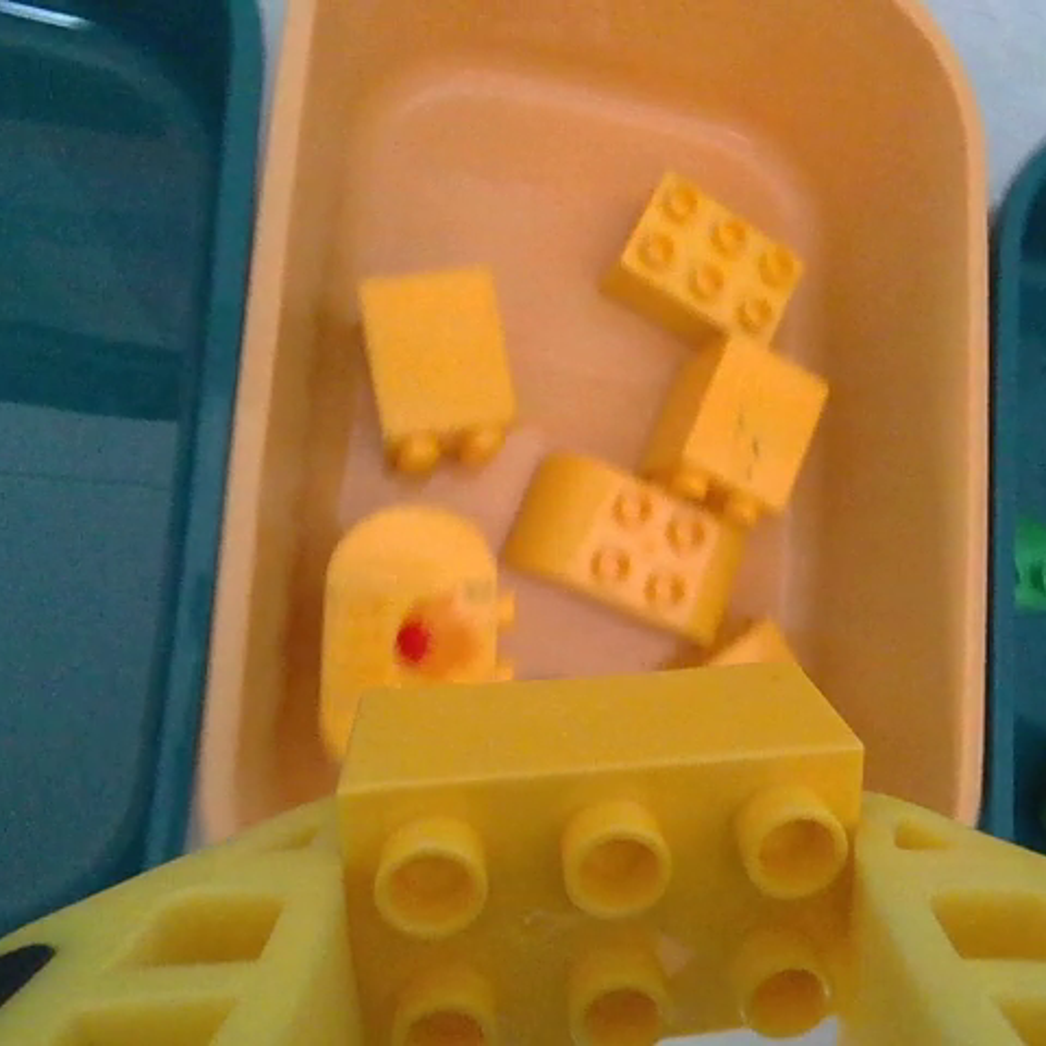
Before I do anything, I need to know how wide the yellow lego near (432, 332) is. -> Approx. 3.1 centimetres.
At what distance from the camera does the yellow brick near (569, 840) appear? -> Approx. 7.3 centimetres.
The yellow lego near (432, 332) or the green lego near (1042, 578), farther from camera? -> The green lego.
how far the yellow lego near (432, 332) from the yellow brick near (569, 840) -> Approx. 14.8 centimetres.
